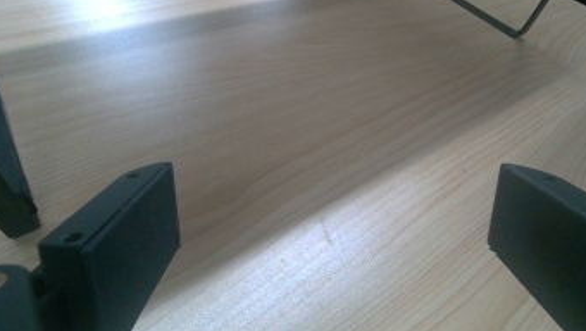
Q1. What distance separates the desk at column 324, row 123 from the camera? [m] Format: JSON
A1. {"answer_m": 0.249}

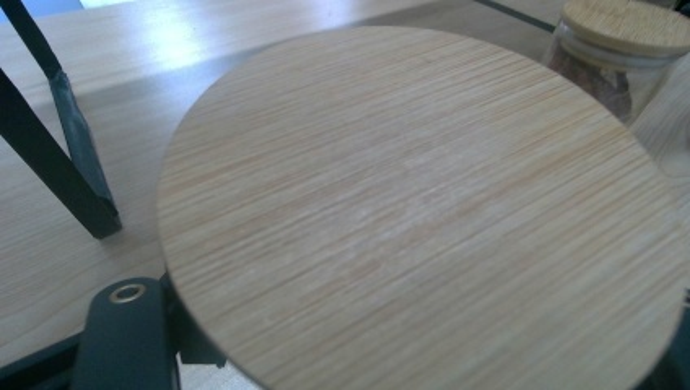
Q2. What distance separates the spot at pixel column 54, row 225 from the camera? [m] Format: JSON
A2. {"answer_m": 0.185}

